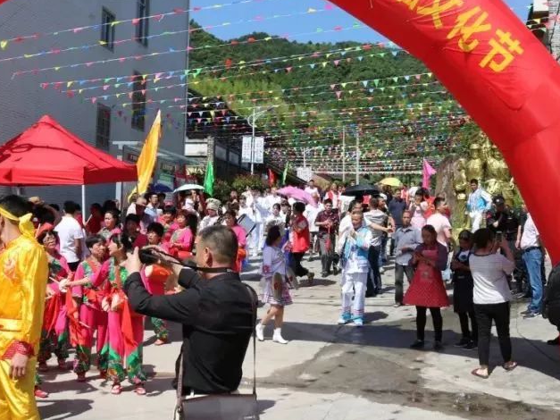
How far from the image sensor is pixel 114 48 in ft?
62.6

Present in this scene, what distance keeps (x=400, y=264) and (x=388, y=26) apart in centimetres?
475

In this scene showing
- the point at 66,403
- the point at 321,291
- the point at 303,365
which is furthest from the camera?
the point at 321,291

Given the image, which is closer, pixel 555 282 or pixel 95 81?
pixel 555 282

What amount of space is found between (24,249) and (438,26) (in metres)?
4.21

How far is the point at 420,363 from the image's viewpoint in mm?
7711

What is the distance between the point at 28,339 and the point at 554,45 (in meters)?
22.9

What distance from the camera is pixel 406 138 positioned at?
104ft

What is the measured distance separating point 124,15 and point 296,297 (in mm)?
11254

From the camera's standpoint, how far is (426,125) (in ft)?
85.2

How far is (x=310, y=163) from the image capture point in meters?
47.5

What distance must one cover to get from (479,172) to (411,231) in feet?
11.6

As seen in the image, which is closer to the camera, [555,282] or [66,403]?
[555,282]

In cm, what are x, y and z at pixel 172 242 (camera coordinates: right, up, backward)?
(-145, -44, -954)

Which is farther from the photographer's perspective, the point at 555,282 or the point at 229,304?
the point at 555,282

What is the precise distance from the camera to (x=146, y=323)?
9695 mm

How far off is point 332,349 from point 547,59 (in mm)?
3908

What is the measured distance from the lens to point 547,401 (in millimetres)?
6446

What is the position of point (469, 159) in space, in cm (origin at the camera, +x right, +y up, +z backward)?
(371, 100, -1422)

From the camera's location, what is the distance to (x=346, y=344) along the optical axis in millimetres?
8533

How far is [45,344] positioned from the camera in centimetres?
733

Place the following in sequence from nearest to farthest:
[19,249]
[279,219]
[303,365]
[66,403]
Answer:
[19,249] < [66,403] < [303,365] < [279,219]

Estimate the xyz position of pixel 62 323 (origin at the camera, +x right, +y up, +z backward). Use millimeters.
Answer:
(-2307, -1196, -7434)
